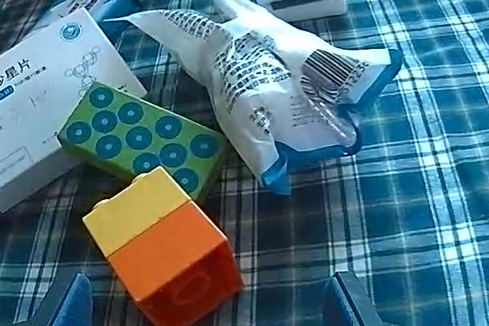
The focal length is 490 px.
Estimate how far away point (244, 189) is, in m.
0.185
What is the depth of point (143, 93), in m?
0.207
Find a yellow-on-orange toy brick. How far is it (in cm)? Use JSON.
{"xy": [170, 256], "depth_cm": 13.6}
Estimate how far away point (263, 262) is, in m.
0.163
